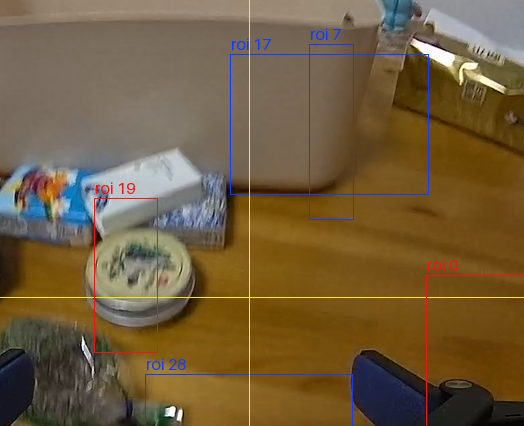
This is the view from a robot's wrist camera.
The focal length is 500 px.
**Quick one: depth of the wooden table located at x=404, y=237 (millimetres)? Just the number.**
299

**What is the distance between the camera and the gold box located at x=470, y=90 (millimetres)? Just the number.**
386

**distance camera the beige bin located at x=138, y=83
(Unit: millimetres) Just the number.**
250

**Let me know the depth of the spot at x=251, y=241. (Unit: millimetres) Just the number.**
284

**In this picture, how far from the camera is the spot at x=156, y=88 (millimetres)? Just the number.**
253

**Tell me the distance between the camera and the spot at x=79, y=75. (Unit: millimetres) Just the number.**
245

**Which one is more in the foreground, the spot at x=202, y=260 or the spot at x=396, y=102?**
spot at x=202, y=260

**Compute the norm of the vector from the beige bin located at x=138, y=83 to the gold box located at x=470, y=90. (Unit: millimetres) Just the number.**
279

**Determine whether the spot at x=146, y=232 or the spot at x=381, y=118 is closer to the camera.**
spot at x=146, y=232

